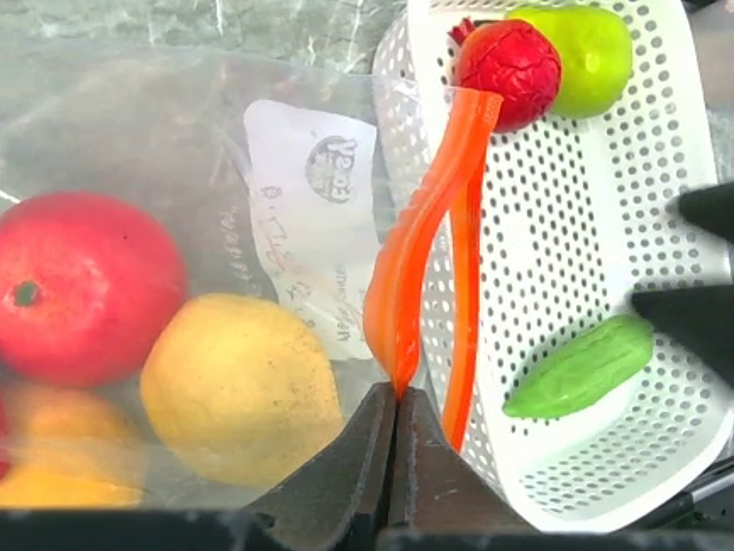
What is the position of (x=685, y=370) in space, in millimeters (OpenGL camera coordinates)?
(241, -71, -477)

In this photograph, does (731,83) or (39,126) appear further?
(731,83)

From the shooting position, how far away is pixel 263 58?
1.264 ft

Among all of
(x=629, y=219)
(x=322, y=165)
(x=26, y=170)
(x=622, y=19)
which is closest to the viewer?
(x=26, y=170)

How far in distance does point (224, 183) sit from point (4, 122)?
0.335 ft

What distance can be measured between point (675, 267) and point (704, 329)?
1.033 feet

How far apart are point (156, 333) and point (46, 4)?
178mm

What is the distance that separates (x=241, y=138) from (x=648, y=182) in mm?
299

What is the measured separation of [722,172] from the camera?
60.7 centimetres

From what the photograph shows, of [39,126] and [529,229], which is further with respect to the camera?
[529,229]

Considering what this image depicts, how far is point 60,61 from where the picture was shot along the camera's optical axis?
33.4cm

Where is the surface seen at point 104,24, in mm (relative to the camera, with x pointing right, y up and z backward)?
(-127, 122, -345)

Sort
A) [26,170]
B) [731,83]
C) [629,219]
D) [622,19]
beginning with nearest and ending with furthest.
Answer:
[26,170], [622,19], [629,219], [731,83]

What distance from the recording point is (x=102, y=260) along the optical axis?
0.858ft

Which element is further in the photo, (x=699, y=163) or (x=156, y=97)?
(x=699, y=163)

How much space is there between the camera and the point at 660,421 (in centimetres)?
47.3

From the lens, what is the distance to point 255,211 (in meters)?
0.375

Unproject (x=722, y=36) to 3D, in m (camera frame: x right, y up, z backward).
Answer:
(0.296, 0.199, -0.537)

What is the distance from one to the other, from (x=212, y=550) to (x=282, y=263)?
350 mm

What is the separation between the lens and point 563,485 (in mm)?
431

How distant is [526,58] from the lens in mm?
394

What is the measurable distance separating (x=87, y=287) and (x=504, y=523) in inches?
8.54

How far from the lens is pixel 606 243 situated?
0.509 metres
